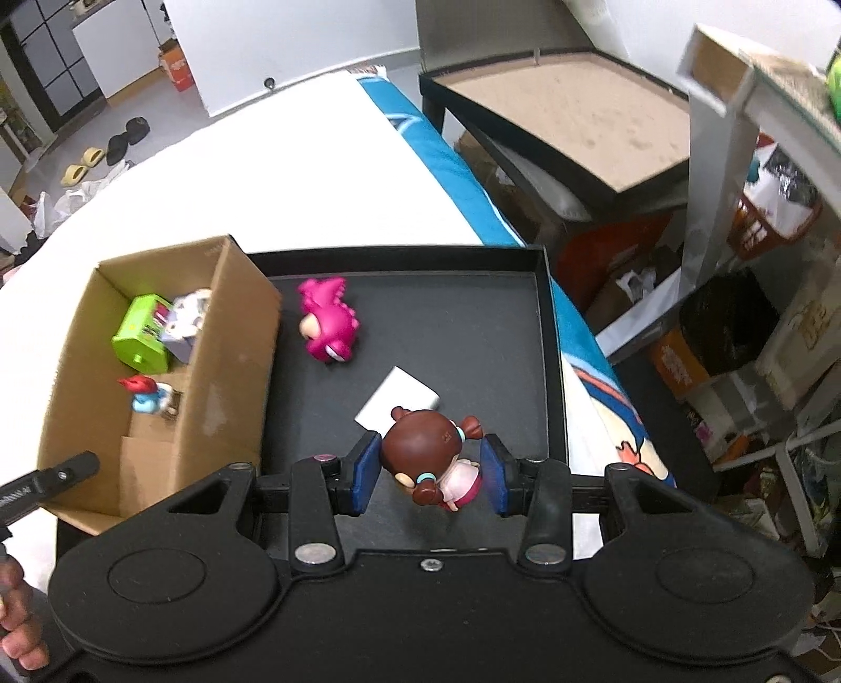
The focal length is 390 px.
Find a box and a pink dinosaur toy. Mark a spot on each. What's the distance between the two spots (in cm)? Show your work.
Box: at (150, 456), depth: about 24.5 cm
Pink dinosaur toy: at (328, 326), depth: about 26.4 cm
Difference across the image: about 18.4 cm
Depth difference = 26.4 - 24.5 = 1.9 cm
Distance = sqrt(difference across the image^2 + depth difference^2) = sqrt(18.4^2 + 1.9^2) = 18.5 cm
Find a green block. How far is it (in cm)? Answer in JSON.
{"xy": [135, 342], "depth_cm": 24.1}
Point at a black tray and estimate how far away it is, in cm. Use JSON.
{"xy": [465, 319], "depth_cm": 29.6}
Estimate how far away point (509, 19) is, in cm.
50.2
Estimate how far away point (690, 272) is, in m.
0.461
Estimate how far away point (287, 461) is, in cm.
25.7
